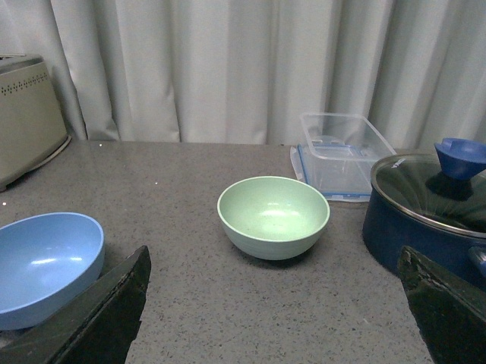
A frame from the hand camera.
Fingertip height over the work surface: 8 inches
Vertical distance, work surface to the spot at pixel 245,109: 3 inches
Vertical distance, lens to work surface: 11 inches
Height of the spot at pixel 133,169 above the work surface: 0 inches
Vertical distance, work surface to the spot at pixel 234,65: 7 inches
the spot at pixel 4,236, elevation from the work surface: 2 inches
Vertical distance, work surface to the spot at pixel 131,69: 7 inches
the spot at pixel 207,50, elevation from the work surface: 8 inches
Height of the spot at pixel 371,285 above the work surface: 0 inches
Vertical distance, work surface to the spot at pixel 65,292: 2 inches
